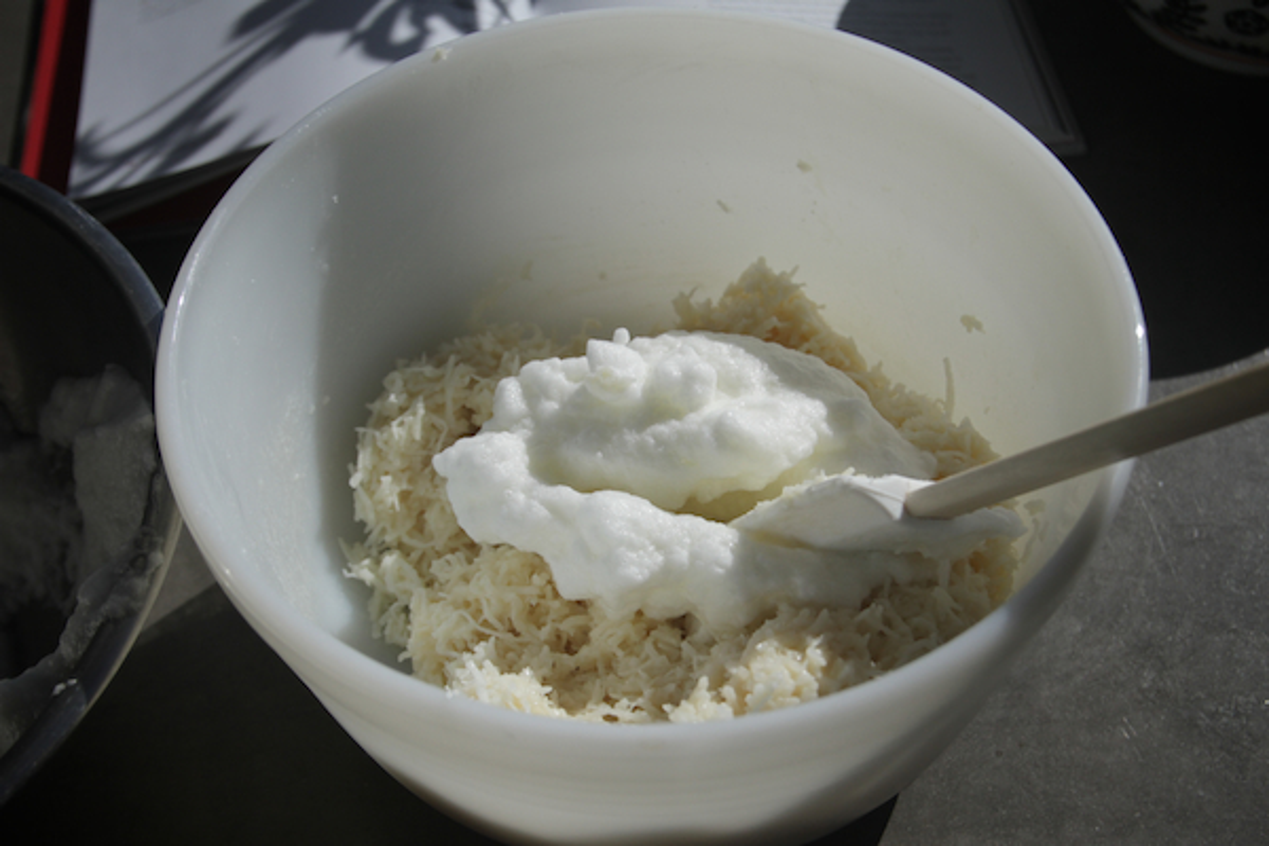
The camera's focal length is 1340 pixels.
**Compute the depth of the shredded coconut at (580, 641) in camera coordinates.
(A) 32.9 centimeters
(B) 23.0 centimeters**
A

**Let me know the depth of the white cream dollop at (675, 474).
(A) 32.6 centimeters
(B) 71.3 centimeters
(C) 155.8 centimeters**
A

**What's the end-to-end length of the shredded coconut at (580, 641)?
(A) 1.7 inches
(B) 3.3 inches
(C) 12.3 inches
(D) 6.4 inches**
D

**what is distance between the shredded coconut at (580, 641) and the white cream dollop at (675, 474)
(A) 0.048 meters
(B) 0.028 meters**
A

